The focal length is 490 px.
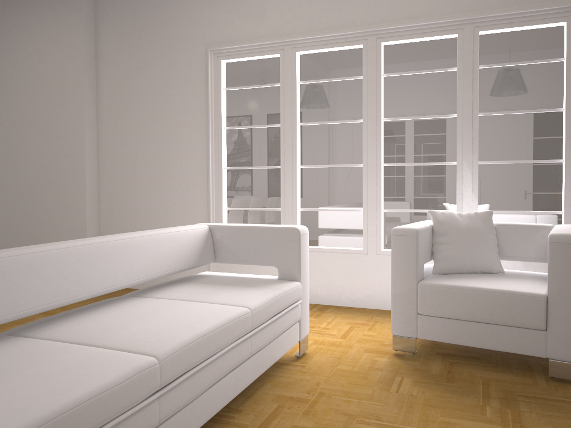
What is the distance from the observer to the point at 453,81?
4195mm

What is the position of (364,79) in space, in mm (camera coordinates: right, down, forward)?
(706, -1108, 4426)

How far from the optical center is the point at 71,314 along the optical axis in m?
2.27

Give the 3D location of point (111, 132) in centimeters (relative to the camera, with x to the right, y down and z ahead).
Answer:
(-192, -79, 546)

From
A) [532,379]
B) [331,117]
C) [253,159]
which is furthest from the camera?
[253,159]

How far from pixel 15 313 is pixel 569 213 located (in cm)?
383

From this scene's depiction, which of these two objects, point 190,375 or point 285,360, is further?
point 285,360

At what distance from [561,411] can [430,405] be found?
2.05 feet

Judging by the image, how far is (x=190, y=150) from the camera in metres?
5.10

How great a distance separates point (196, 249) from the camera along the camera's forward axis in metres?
3.14

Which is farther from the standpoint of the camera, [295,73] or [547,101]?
[295,73]

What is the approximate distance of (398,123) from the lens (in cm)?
437

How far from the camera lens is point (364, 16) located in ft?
14.4

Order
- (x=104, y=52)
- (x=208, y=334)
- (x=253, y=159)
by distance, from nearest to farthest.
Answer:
(x=208, y=334)
(x=253, y=159)
(x=104, y=52)

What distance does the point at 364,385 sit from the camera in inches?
108

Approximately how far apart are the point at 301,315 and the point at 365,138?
1931mm

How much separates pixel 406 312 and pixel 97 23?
4556mm

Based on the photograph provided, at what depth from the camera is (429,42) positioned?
14.0ft

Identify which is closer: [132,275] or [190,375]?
[190,375]

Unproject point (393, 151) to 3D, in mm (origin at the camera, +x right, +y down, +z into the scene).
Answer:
(959, -461, 4396)

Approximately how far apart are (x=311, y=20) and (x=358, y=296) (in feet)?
8.45

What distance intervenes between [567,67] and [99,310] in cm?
376

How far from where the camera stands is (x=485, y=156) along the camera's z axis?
4.12m
